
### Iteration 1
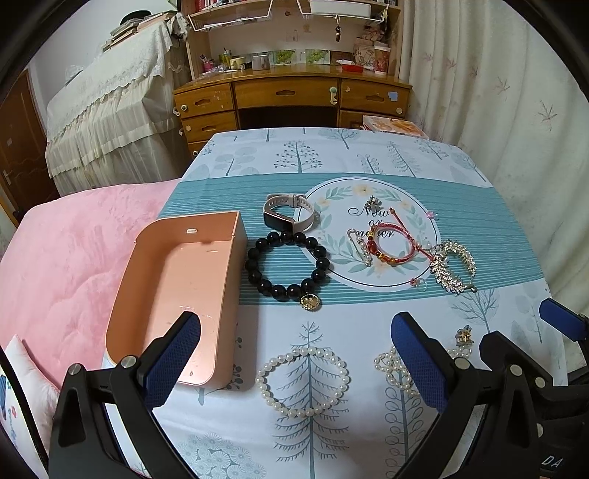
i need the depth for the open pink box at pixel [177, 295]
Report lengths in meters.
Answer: The open pink box at pixel [177, 295] has a depth from the camera of 0.228 metres.
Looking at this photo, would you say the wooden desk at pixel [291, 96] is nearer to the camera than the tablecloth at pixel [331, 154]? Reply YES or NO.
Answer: NO

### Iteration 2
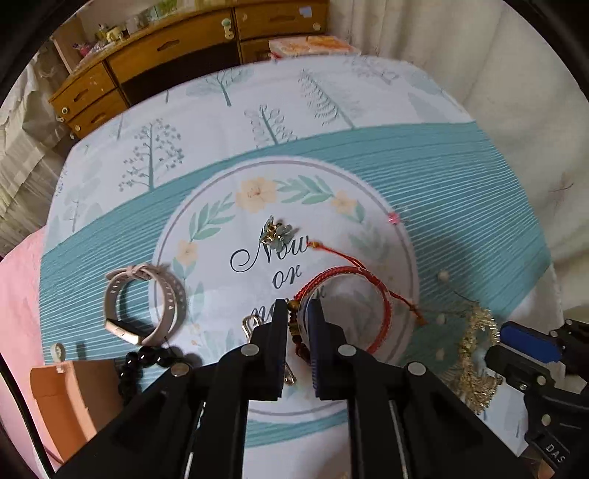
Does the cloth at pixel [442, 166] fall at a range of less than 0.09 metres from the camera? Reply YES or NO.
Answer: NO
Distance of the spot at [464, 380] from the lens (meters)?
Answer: From where the picture was taken, the spot at [464, 380] is about 0.119 metres away.
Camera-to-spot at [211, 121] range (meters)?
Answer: The camera is separated from the spot at [211, 121] by 0.208 metres.
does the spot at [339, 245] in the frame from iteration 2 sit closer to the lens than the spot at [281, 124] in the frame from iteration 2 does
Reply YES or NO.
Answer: YES

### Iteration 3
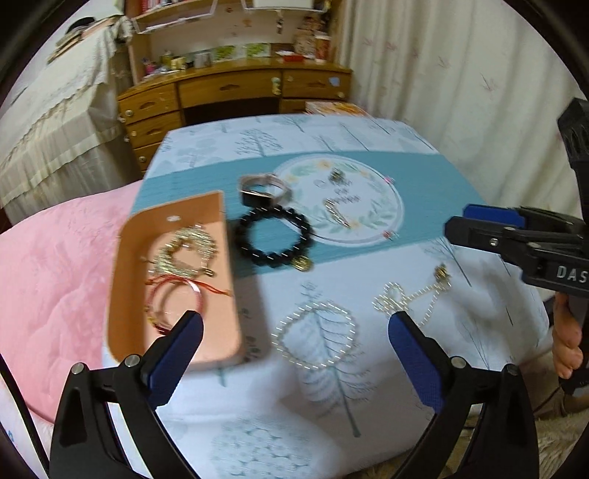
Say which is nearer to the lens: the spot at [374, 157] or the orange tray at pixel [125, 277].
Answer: Comparing the spot at [374, 157] with the orange tray at pixel [125, 277], the nearer to the camera is the orange tray at pixel [125, 277].

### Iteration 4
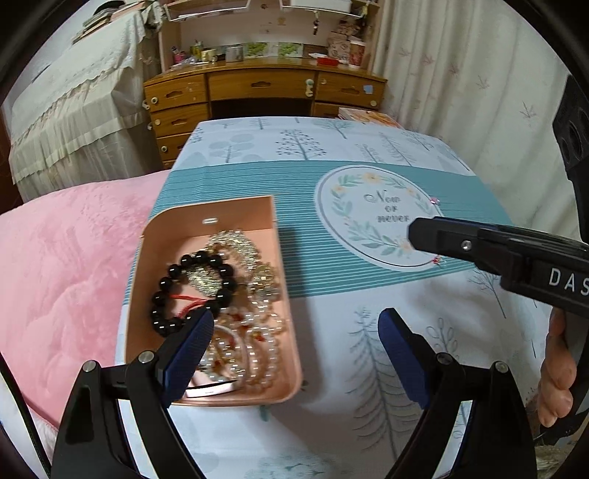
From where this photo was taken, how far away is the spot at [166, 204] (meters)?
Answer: The spot at [166, 204] sits 0.270 metres from the camera.
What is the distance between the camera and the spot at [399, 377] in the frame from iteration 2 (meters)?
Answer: In camera coordinates, the spot at [399, 377] in the frame from iteration 2 has a depth of 0.066 metres.

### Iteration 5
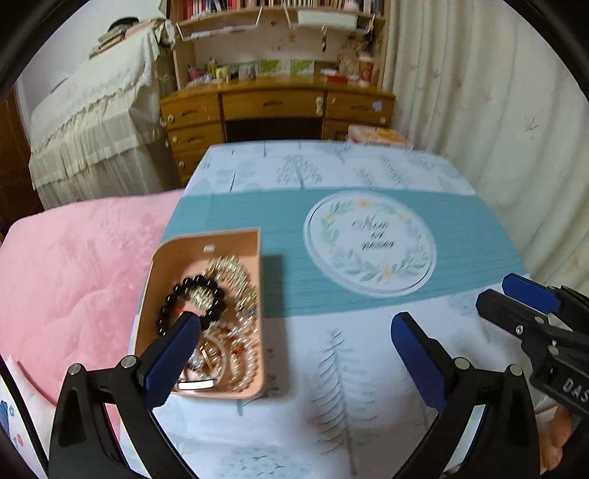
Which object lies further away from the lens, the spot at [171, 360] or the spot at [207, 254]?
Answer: Of the spot at [171, 360] and the spot at [207, 254], the one farther from the camera is the spot at [207, 254].
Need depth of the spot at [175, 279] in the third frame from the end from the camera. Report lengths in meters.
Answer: Measured from the camera, the spot at [175, 279] in the third frame from the end is 0.213 metres away.
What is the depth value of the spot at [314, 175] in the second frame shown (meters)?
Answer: The depth of the spot at [314, 175] in the second frame shown is 0.179 metres.
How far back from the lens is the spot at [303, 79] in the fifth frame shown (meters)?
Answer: Along the camera's viewing axis, the spot at [303, 79] in the fifth frame shown is 0.959 metres out.
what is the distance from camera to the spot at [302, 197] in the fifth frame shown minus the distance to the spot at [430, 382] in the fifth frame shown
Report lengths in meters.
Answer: The range offset of the spot at [302, 197] in the fifth frame shown beyond the spot at [430, 382] in the fifth frame shown is 0.304 metres.
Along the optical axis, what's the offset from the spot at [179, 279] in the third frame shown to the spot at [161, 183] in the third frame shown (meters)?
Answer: The difference in camera distance, the spot at [161, 183] in the third frame shown minus the spot at [179, 279] in the third frame shown, is 0.113 metres.
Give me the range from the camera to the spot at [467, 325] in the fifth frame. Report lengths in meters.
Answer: The spot at [467, 325] in the fifth frame lies at roughly 0.218 metres from the camera.
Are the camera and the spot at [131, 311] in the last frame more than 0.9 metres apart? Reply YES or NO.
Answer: NO
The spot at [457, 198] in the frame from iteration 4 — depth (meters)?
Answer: From the lens, the spot at [457, 198] in the frame from iteration 4 is about 0.331 metres away.
